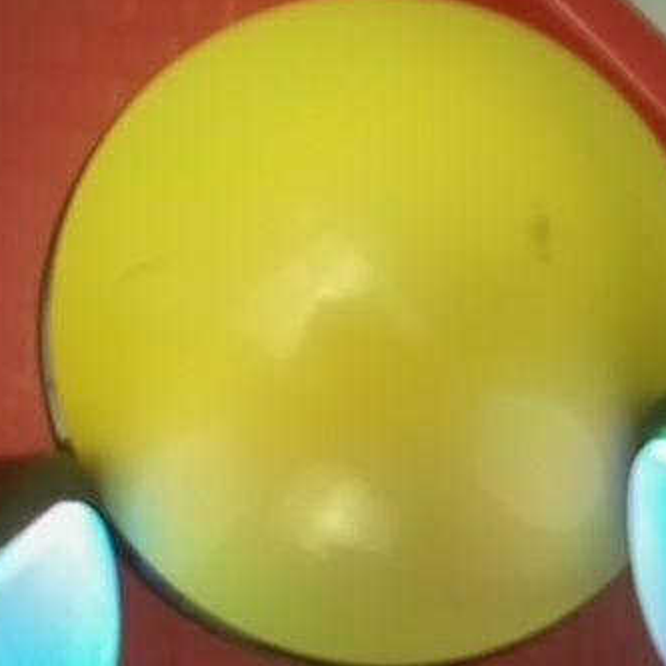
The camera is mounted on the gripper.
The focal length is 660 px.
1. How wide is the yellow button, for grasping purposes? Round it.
approximately 6 cm
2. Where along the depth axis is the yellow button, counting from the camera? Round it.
approximately 6 cm
